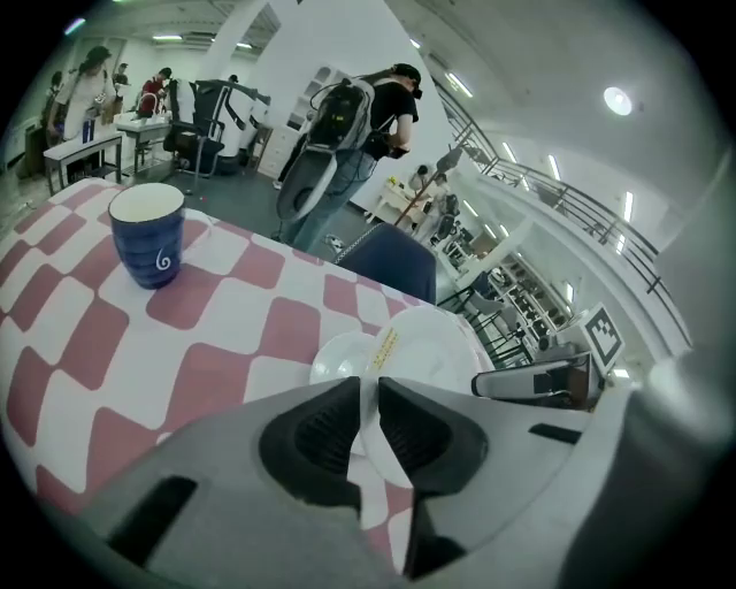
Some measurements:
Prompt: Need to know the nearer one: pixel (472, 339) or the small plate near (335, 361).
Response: The small plate near (335, 361)

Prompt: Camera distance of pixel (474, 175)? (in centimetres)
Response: Approximately 411.0 cm

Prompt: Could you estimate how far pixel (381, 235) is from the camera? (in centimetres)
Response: Approximately 50.3 cm

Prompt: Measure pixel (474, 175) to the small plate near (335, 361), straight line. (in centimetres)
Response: Approximately 620.4 cm

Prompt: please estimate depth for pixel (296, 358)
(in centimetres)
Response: Approximately 18.1 cm

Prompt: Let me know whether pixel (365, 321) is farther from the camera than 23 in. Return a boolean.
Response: False

